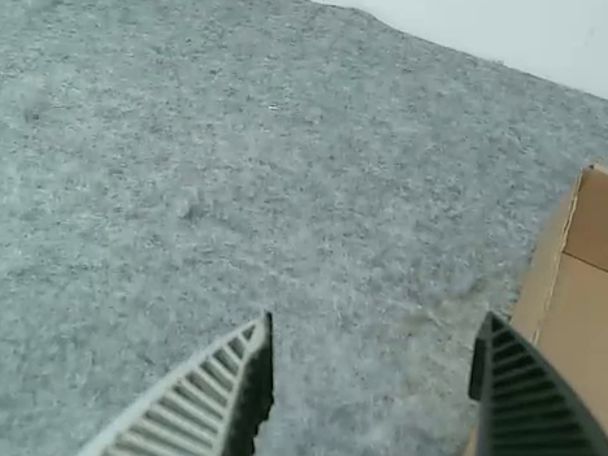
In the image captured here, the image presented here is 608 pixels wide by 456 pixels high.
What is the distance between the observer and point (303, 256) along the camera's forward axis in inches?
11.83

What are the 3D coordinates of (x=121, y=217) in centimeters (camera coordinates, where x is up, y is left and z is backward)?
(0.5, 9.1, -30.1)

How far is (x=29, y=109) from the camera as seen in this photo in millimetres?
344

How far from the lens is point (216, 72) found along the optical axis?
1.297 feet

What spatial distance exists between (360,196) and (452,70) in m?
0.175

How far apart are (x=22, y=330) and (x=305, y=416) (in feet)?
0.402

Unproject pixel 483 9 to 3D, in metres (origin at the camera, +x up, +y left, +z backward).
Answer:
(0.180, -0.149, -0.482)

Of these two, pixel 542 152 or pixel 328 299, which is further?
pixel 542 152

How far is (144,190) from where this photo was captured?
1.032ft

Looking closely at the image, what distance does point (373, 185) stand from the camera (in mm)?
343

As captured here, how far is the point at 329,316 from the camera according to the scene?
0.278 metres

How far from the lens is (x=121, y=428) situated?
0.092m

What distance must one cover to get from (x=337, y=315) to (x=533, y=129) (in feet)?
0.751

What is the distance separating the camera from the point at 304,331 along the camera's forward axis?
27.0 centimetres

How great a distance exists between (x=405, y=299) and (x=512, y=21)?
305 millimetres

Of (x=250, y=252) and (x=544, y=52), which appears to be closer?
(x=250, y=252)

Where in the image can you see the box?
(552,263)

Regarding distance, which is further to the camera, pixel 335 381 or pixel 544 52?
pixel 544 52
